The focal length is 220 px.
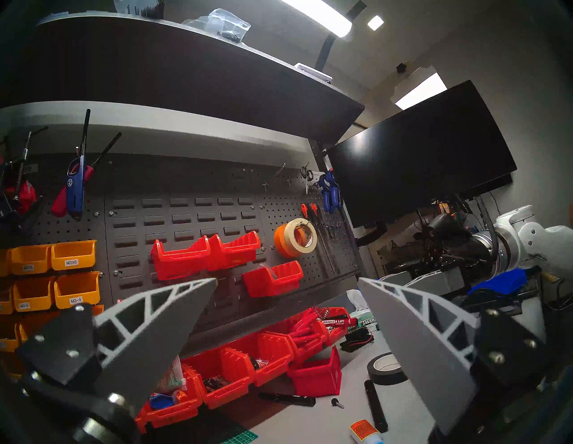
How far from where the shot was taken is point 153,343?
0.067m

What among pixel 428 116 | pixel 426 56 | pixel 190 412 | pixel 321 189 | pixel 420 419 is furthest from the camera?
pixel 426 56

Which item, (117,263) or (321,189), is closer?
(117,263)

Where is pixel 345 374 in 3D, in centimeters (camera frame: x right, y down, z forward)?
(15.2, 39.0, 51.8)

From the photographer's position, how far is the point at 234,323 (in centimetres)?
59.6

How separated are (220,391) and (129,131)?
0.846m

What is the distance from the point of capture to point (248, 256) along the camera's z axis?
0.529 m

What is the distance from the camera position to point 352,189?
2.815 ft

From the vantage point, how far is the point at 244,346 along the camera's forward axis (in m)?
0.542

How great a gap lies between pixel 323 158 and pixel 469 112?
2.181 ft

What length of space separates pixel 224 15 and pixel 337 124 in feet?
2.252

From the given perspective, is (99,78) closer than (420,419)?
No

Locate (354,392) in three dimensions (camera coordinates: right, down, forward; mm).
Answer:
(148, 368, 423)

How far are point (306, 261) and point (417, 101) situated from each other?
3.687 feet

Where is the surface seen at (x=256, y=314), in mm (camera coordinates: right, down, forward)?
(-88, 277, 641)

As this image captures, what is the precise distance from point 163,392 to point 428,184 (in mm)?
935

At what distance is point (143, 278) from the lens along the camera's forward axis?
49.9cm

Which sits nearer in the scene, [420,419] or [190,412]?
[420,419]

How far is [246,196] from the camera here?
2.511ft

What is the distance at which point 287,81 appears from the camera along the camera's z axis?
0.700 meters

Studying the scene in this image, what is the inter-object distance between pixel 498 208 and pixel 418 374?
2.504 meters

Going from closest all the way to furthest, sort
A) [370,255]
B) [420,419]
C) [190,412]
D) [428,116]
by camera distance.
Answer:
[420,419] → [190,412] → [428,116] → [370,255]

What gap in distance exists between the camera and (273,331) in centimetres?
61.0
